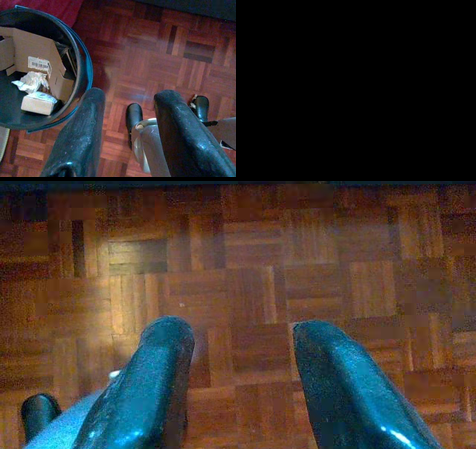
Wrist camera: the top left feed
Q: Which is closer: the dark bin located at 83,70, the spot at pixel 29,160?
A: The dark bin located at 83,70.
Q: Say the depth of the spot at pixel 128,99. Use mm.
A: 661 millimeters.
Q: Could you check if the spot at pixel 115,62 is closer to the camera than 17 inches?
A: No.
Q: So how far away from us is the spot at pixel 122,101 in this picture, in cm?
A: 66.5 centimeters.
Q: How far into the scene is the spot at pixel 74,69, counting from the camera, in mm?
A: 464 millimeters.
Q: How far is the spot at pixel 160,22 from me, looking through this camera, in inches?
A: 25.8 inches.
